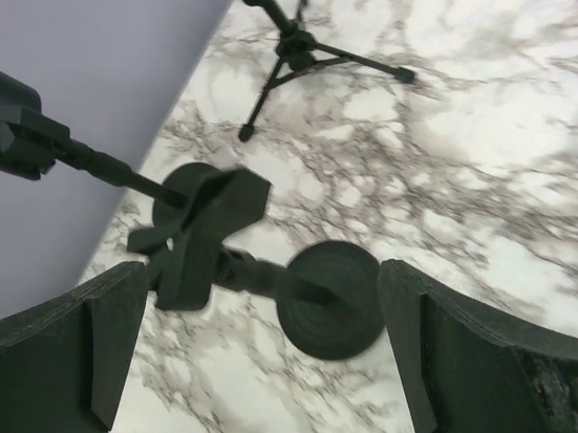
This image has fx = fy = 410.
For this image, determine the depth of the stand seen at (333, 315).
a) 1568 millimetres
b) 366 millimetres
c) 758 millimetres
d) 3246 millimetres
b) 366 millimetres
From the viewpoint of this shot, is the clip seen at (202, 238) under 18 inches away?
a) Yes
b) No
a) Yes
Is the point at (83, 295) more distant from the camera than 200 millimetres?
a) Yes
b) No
b) No
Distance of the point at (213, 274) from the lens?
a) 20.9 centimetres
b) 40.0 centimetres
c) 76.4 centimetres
a) 20.9 centimetres
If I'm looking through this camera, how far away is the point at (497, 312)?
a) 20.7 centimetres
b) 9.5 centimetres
b) 9.5 centimetres
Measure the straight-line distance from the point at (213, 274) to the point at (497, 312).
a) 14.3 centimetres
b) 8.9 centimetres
a) 14.3 centimetres
